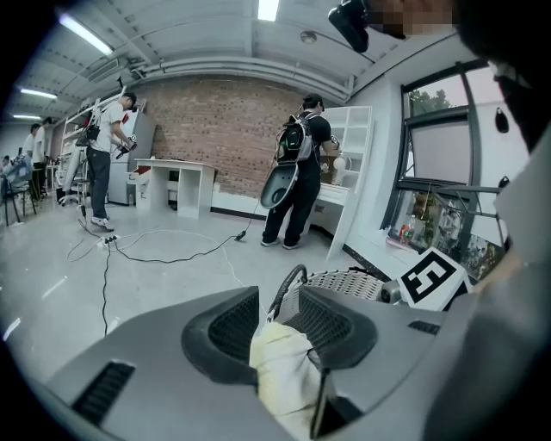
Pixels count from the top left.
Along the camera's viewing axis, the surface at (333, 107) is 76.3 in out.
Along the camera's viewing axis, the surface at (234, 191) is 83.9 in out.
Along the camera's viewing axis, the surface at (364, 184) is 58.5 in out.
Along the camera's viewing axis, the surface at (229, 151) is 76.1 in out.
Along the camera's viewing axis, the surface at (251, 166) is 81.0 in out.
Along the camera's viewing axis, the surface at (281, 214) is 49.7 in out.
